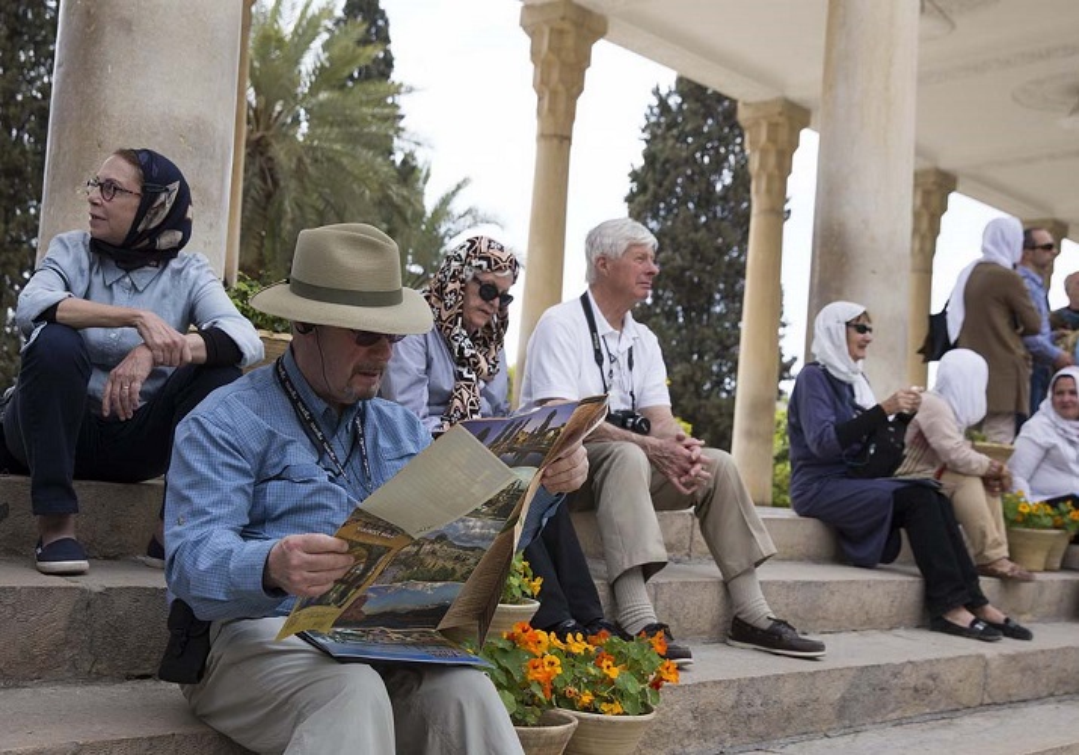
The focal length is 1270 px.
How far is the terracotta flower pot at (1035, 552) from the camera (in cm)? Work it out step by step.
Opposite edges: (1008, 544), (1068, 544)
Real size: about 37.9 cm
Apparent size = 1068 - 1008 = 60 px
Depth = focal length * real size / apparent size = 1270 * 37.9 / 60 = 802.2 cm
